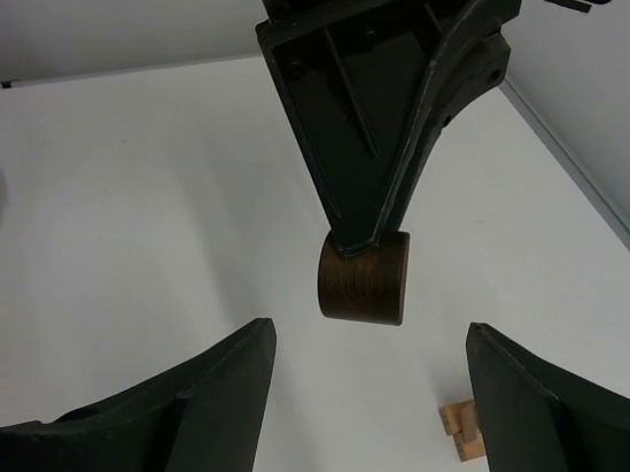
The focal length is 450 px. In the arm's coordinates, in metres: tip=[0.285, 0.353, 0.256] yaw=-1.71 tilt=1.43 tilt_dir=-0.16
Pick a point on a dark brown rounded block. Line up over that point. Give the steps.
Dark brown rounded block: pixel (360, 288)
Where the gripper would land: (304, 470)
Gap right in the picture ~ -0.002 m
Gap up in the picture ~ 0.017 m
Picture right, in the arm's axes = (cos(yaw), sin(yaw)) = (cos(-1.71), sin(-1.71)) = (-0.139, -0.990)
Picture up, in the arm's axes = (-sin(yaw), cos(yaw)) = (0.990, -0.139)
Move = gap right * picture right + gap up * picture up = -0.002 * (-0.139, -0.990) + 0.017 * (0.990, -0.139) = (0.017, 0.000) m
New position = tip + move = (0.285, 0.353) + (0.017, 0.000) = (0.302, 0.353) m
Distance to move = sqrt(0.017**2 + 0.000**2) = 0.017 m
Lined up before moving (within 0.02 m)? 0.017 < 0.02, so yes
